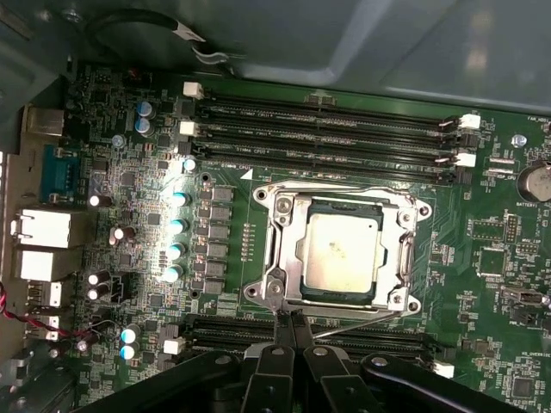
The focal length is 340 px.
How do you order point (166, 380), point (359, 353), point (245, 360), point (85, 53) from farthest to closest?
point (359, 353), point (85, 53), point (245, 360), point (166, 380)

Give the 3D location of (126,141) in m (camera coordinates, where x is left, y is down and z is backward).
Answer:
(0.083, -0.040, -0.191)

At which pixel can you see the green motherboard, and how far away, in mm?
(225,285), 197 mm

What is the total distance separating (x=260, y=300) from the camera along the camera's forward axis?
197 millimetres

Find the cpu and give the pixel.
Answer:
[340, 249]

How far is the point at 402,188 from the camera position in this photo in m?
0.198

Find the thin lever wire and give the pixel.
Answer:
[337,330]

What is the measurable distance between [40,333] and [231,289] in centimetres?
10.3

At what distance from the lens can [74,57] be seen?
15.2cm

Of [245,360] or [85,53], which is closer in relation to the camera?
[245,360]

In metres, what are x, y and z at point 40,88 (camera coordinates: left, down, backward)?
(0.097, -0.052, -0.140)

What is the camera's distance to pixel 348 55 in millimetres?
157

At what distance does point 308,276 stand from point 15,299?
5.93 inches

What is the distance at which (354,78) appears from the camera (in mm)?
180

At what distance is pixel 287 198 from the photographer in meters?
0.191

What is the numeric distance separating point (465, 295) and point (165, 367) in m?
0.179

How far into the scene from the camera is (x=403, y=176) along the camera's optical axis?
0.197 metres

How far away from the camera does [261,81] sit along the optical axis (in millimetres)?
196

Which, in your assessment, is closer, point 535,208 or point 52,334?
point 52,334
